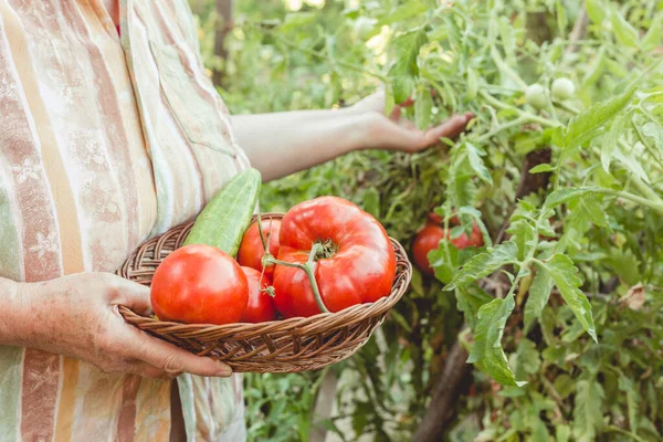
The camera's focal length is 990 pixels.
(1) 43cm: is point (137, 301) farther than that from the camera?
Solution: Yes
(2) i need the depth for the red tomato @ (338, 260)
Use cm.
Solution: 84.0cm
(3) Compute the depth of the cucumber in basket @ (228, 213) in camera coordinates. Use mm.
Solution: 934mm
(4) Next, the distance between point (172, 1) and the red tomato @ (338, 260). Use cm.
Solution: 39.9cm
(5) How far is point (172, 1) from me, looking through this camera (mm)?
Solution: 1074mm
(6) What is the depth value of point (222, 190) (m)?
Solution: 0.964m
